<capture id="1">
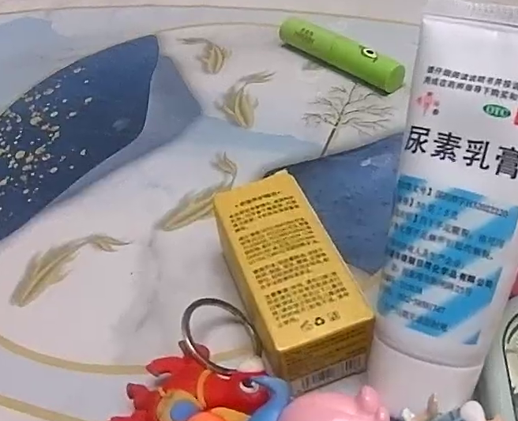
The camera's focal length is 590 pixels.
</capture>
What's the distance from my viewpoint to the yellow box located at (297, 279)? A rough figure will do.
Relative to the camera, the yellow box located at (297, 279) sits at a depth of 7 inches.
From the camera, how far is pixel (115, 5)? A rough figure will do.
Measured from the camera, pixel (115, 5) is 16 inches away.
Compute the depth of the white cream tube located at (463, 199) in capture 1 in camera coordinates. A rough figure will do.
The range from the camera to the white cream tube located at (463, 199) in capture 1 is 6 inches.
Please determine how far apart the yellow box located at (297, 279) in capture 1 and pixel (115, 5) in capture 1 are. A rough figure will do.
Pixel (115, 5) in capture 1 lies at a distance from the yellow box located at (297, 279) in capture 1 of about 12 inches.
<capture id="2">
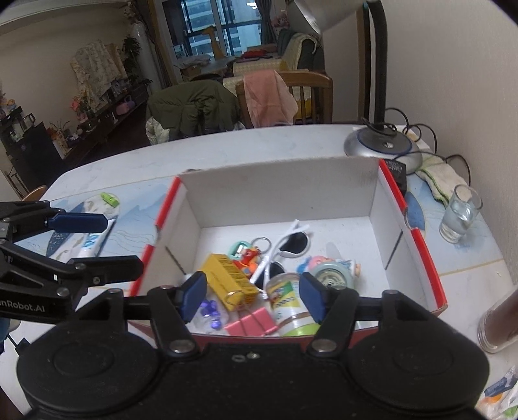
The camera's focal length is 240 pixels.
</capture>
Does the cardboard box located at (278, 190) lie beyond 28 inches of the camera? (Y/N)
N
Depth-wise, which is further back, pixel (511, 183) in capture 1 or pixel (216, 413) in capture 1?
Of pixel (511, 183) in capture 1 and pixel (216, 413) in capture 1, the camera is farther from pixel (216, 413) in capture 1.
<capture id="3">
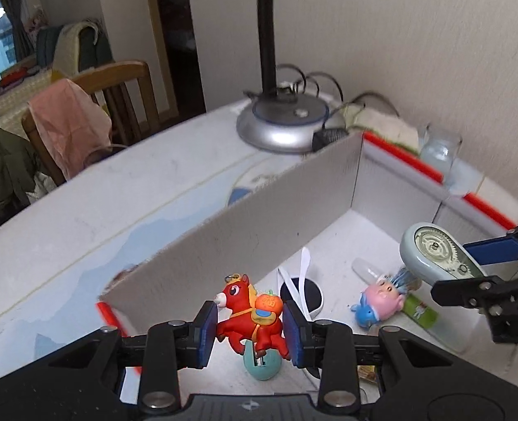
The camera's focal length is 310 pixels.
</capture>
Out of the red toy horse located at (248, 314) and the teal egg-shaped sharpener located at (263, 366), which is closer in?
In the depth comparison of the red toy horse located at (248, 314) and the teal egg-shaped sharpener located at (263, 366), the closer one is the red toy horse.
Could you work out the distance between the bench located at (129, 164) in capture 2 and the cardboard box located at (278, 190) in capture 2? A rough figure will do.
Measured in 3D, the distance from the bench located at (129, 164) in capture 2 to the cardboard box located at (278, 190) in capture 2 is 20 inches.
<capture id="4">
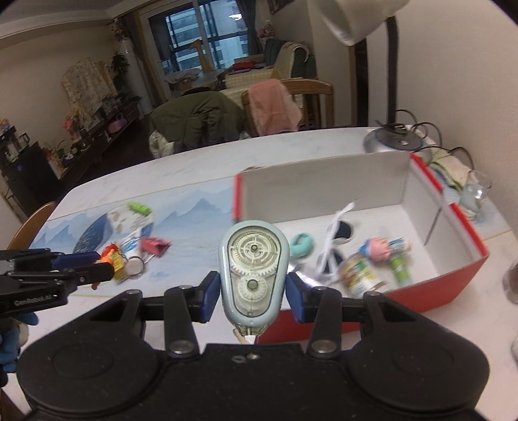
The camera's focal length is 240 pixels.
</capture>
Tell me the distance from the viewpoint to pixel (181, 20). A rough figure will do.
Judging by eye, pixel (181, 20) is 131 inches from the camera.
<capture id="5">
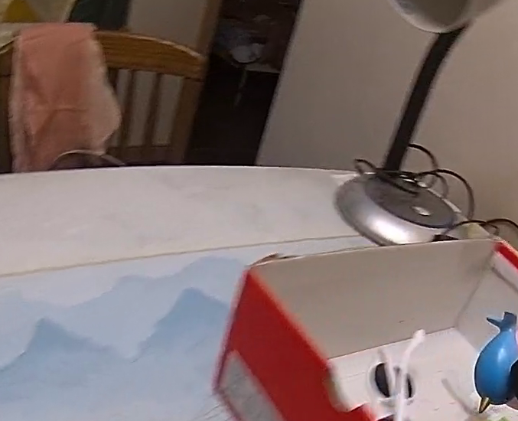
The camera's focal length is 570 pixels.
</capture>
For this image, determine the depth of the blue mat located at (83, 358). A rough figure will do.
Judging by eye, the blue mat located at (83, 358) is 16 inches from the camera.
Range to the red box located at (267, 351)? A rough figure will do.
The distance from the camera to the red box located at (267, 351) is 13 inches.
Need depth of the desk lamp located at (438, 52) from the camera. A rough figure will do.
The distance from the camera to the desk lamp located at (438, 52) is 26 inches.
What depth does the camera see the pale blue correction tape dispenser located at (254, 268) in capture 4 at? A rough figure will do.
The distance between the lens and the pale blue correction tape dispenser located at (254, 268) in capture 4 is 6 inches.
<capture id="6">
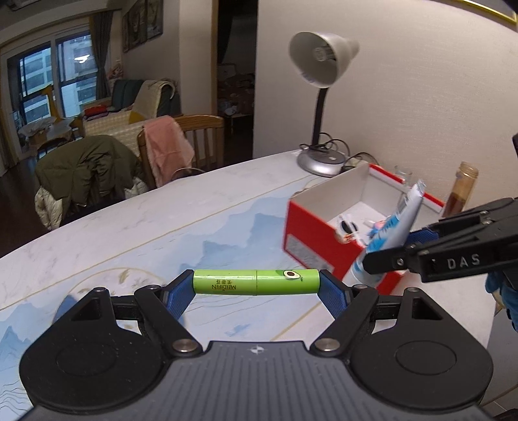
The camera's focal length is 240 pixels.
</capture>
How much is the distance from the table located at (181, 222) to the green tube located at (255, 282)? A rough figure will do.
The distance from the table located at (181, 222) to the green tube located at (255, 282) is 15 inches.
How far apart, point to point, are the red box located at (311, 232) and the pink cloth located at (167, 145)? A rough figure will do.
The vector from the red box located at (311, 232) to the pink cloth located at (167, 145) has a length of 37 inches.
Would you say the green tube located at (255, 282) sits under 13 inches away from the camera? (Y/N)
Y
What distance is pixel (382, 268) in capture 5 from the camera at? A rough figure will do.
Pixel (382, 268) in capture 5 has a depth from the camera of 17 inches.
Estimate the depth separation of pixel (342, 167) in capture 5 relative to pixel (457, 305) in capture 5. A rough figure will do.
The range offset of pixel (342, 167) in capture 5 beyond pixel (457, 305) in capture 5 is 24 inches.
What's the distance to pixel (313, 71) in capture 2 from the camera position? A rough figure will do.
The depth of pixel (313, 71) in capture 2 is 66 inches.
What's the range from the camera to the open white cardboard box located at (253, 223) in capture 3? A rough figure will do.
The z-distance from the camera to the open white cardboard box located at (253, 223) in capture 3 is 10 inches.
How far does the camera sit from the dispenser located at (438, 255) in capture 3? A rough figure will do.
The photo places the dispenser located at (438, 255) in capture 3 at a depth of 8 inches.
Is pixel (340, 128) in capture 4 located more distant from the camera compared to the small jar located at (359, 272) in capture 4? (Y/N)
Y
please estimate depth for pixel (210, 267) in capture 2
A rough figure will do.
Along the camera's viewing axis, pixel (210, 267) in capture 2 is 11 inches out.
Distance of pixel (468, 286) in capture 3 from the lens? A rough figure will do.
The camera sees pixel (468, 286) in capture 3 at a depth of 6 inches.
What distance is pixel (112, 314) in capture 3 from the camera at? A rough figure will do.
The camera is separated from pixel (112, 314) in capture 3 by 7 inches.
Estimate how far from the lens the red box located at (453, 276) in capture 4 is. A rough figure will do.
The red box located at (453, 276) in capture 4 is at a depth of 7 inches.
